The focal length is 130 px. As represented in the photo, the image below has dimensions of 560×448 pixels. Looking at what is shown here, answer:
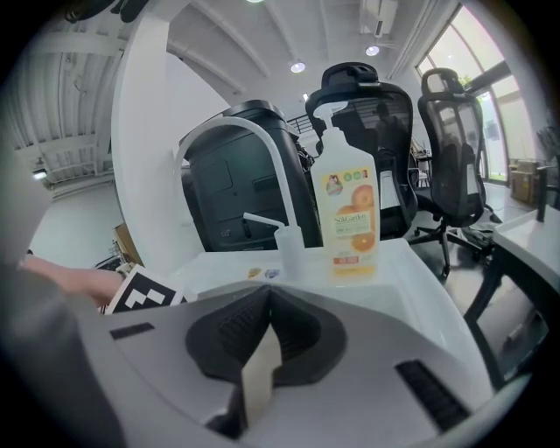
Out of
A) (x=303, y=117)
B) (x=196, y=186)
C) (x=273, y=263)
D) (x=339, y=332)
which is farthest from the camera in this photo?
(x=303, y=117)

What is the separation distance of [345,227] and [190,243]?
0.59 metres

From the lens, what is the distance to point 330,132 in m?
0.17

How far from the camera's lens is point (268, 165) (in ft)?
1.56

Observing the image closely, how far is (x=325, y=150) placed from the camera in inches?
7.21

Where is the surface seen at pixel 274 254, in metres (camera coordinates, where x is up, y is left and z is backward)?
(-0.090, 0.000, -0.372)

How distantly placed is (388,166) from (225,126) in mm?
696

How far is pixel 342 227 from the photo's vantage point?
0.629 feet

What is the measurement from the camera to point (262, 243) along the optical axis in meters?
0.56

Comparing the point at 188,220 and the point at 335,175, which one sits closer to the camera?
the point at 335,175

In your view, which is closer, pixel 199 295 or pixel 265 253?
pixel 199 295

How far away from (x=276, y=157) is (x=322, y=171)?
0.280ft

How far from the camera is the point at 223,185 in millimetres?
530

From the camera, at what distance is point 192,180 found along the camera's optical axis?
586 millimetres

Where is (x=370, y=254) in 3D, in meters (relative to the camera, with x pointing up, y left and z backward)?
(-0.052, -0.159, -0.187)

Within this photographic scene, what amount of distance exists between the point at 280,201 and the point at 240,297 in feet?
1.45

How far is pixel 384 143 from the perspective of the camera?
1.389ft

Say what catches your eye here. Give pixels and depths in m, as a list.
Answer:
- orange-labelled soap bottle [353,206]: 0.177 m
